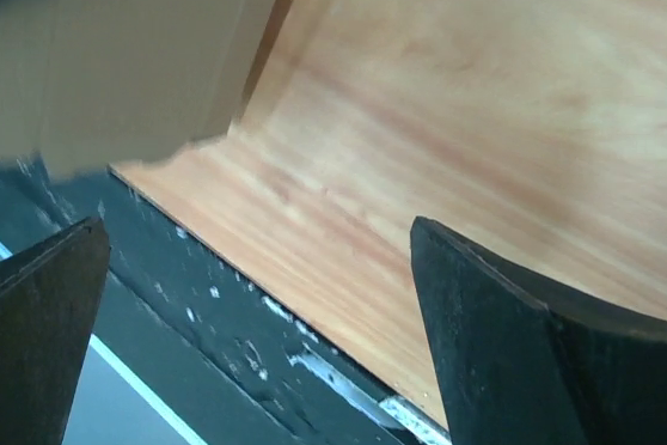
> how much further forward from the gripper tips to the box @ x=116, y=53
Measured along the approach axis, the fingertips are short of the box @ x=116, y=53 by 9.0 cm.
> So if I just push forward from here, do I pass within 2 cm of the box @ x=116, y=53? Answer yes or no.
no
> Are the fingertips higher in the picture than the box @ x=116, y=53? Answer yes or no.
No.
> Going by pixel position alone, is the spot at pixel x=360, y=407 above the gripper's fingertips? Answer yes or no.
No.
